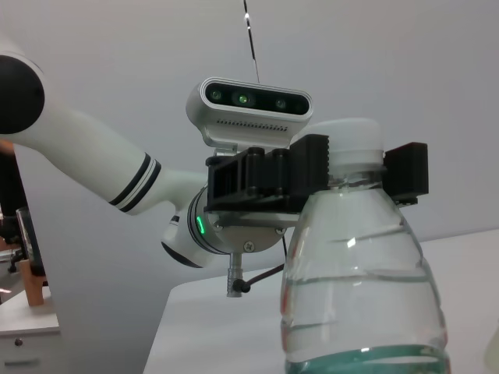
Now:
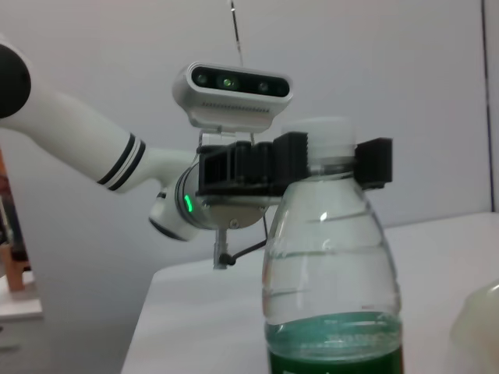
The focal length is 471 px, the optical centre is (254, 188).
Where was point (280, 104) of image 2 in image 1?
[299, 121]
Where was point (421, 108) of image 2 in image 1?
[445, 121]
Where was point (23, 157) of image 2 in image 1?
[40, 174]
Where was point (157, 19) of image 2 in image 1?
[173, 33]
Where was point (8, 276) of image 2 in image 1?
[27, 290]
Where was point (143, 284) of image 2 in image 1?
[158, 302]
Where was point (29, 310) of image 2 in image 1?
[47, 325]
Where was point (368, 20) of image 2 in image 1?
[389, 31]
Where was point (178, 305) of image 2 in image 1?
[193, 326]
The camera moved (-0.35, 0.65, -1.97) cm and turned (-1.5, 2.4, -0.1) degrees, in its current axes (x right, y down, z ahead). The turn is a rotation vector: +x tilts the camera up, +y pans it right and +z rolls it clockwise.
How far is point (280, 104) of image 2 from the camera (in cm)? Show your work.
In image 1: (299, 121)
Lens distortion: small
Corrected for the turn = (299, 121) rotated by (1.5, -2.4, 0.1) degrees = (279, 109)
Disparity in y = 109 - 104 = 5 px, too small to triangulate
Estimated depth: about 34.8 cm
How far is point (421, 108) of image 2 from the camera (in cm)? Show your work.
In image 1: (445, 121)
Lens distortion: small
Corrected for the turn = (445, 121) rotated by (1.5, -2.4, 0.1) degrees = (423, 110)
Disparity in x = 423 - 421 = 2 px, too small to triangulate
Estimated depth: about 80.8 cm
